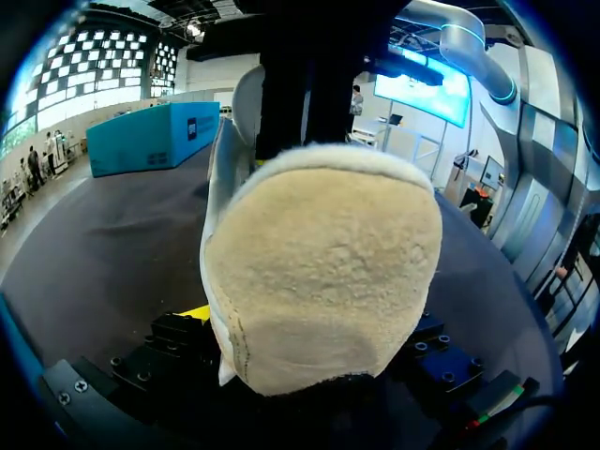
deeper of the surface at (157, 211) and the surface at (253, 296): the surface at (157, 211)
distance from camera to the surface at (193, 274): 14.4 cm
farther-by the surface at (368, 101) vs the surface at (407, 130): 62.3 cm
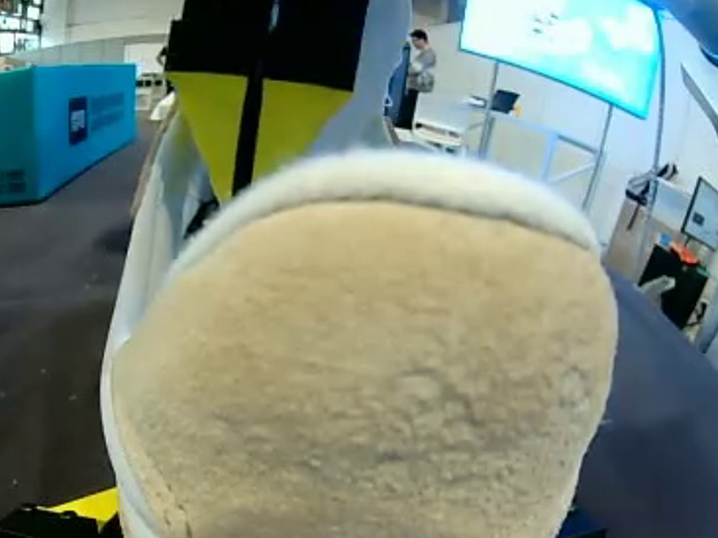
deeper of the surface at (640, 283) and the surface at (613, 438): the surface at (640, 283)
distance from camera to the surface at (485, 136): 360.7 cm
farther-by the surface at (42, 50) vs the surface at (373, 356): 397.3 cm
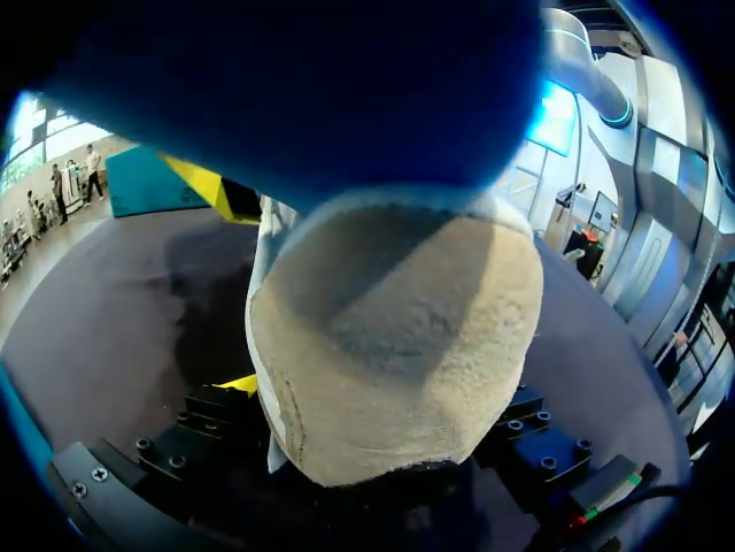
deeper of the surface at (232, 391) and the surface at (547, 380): the surface at (547, 380)
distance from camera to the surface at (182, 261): 20.3 cm
